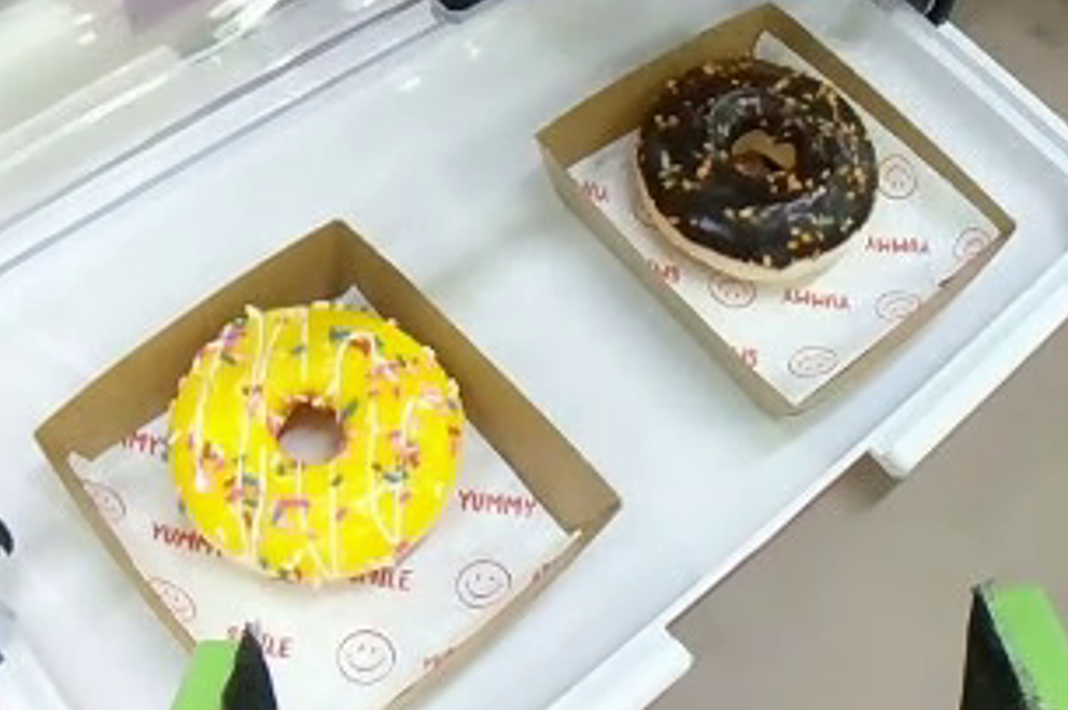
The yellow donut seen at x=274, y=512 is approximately 3.7 inches in width.
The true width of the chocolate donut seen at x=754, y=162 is 3.6 inches.
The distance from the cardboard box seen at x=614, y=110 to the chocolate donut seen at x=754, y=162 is 2.3 inches.
